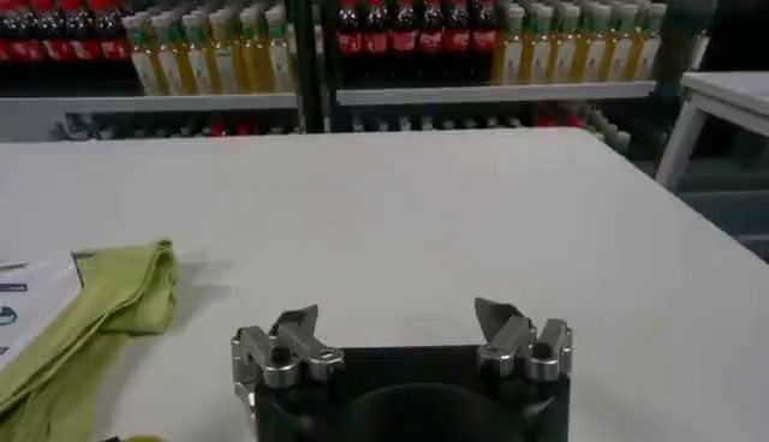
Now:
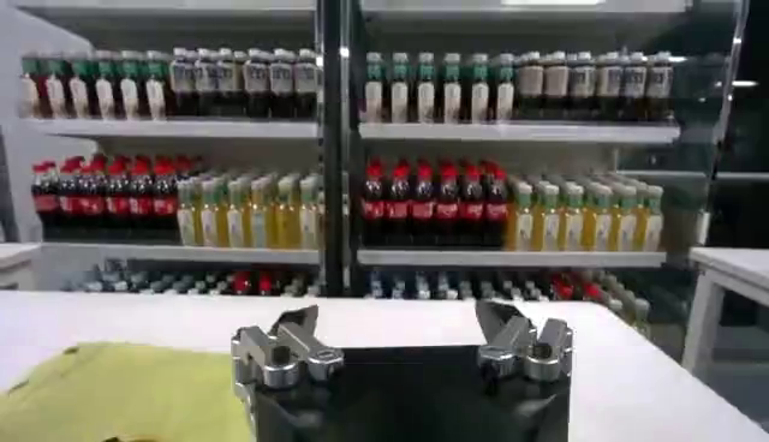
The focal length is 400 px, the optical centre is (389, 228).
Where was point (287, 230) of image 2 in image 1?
[258, 70]
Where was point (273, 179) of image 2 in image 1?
[233, 11]
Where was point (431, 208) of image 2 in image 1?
[414, 38]
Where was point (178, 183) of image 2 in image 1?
[123, 19]
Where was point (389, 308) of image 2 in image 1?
[373, 141]
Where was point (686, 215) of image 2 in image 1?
[685, 37]
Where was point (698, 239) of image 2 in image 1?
[692, 64]
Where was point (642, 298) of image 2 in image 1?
[624, 131]
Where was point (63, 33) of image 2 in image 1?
out of view
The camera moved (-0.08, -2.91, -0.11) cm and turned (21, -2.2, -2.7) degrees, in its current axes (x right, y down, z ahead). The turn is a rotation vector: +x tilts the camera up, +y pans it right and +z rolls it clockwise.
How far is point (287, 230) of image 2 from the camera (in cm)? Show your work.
Match in image 1: (258, 70)
Lens distortion: small
Corrected for the turn = (258, 70) rotated by (-21, 2.2, 2.7) degrees = (287, 220)
Disparity in y = 220 − 230 = -10 px
Pixels from centre = 220 − 228 = -8 px
Depth = (focal length × move down − pixels from centre × move ahead) / disparity = (400 × (-2.91) − (-8) × (-0.11)) / (-10) = (-1164 − 0.88) / (-10) = -1164.88 / (-10) = 116.5 cm
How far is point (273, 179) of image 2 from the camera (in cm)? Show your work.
Match in image 1: (233, 11)
Lens distortion: small
Corrected for the turn = (233, 11) rotated by (-21, 2.2, 2.7) degrees = (273, 171)
Disparity in y = 171 − 179 = -8 px, too small to triangulate
Depth ≈ 122.7 cm
